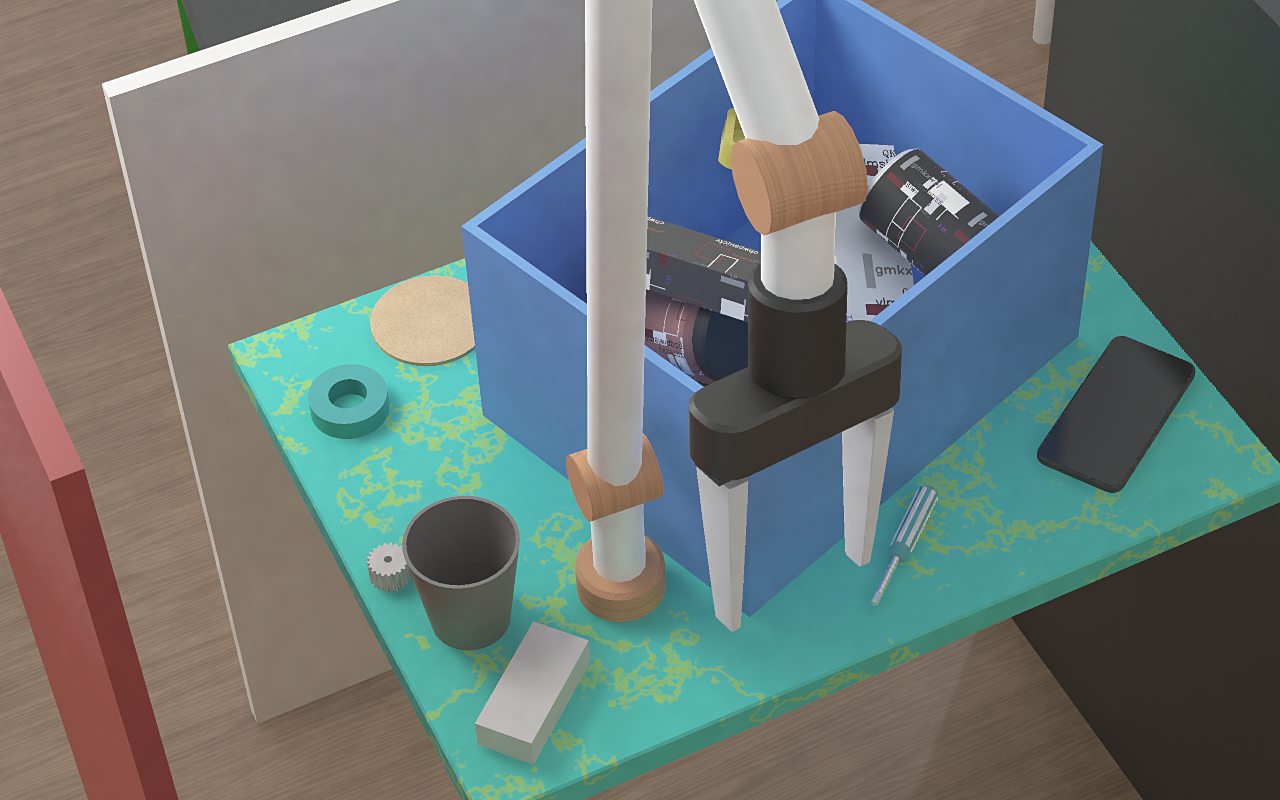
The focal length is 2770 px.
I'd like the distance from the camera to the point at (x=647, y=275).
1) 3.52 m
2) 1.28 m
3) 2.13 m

3)

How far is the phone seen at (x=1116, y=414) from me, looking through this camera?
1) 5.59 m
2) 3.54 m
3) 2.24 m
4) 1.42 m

3)

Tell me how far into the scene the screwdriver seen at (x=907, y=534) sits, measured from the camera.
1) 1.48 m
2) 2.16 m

2)

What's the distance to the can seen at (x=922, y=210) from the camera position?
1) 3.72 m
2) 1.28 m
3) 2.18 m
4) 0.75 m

3)

